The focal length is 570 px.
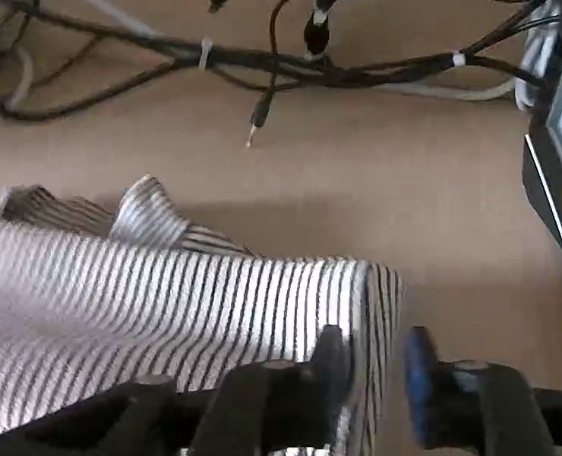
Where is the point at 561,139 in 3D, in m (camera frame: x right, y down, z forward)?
(0.149, -0.047, 0.276)

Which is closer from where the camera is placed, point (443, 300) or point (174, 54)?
point (443, 300)

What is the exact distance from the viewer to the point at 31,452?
0.223 ft

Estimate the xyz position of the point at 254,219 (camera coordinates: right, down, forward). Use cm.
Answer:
(-1.3, -0.4, 28.3)

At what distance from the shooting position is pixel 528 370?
21.6 centimetres

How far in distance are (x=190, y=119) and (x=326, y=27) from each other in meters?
0.099

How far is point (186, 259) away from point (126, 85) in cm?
20.2

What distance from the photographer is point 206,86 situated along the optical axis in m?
0.361

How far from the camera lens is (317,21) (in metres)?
0.314

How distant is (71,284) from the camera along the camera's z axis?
17.3 cm

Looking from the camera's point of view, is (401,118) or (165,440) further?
(401,118)

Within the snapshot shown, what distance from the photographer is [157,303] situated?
0.538ft

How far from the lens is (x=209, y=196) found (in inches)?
11.54

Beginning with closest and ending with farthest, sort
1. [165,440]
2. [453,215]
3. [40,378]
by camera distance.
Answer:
[165,440] < [40,378] < [453,215]

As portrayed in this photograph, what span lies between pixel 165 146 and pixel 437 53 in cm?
17.4

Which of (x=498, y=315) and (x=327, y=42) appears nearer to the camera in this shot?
(x=498, y=315)

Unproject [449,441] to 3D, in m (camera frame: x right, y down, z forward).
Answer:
(0.026, 0.035, 0.085)

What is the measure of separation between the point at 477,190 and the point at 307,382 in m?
0.241

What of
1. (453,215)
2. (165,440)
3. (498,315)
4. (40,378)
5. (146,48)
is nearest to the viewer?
(165,440)

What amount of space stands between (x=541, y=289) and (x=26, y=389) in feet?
0.725

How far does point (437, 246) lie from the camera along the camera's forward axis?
27.0cm

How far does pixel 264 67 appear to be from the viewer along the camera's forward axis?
1.111 feet

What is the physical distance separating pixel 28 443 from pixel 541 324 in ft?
0.733
